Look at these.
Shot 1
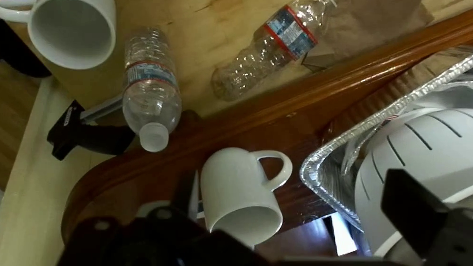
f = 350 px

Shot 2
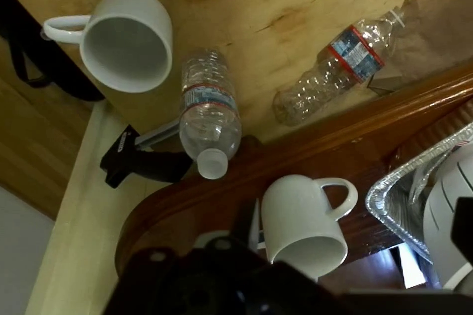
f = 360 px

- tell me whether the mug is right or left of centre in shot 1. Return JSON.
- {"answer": "left"}
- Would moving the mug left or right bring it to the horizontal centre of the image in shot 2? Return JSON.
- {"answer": "right"}
